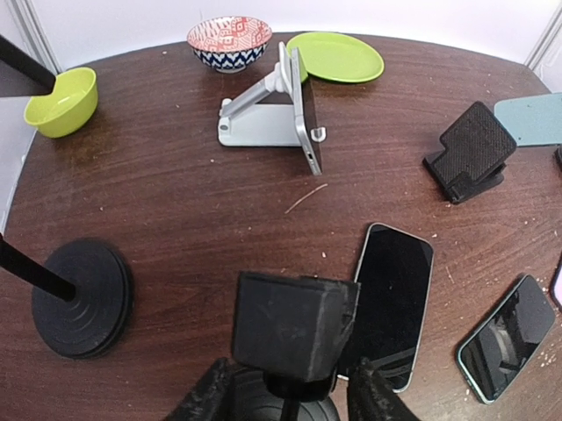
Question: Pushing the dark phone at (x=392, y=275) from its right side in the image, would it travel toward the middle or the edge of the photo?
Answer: The middle

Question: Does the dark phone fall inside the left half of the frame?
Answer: No

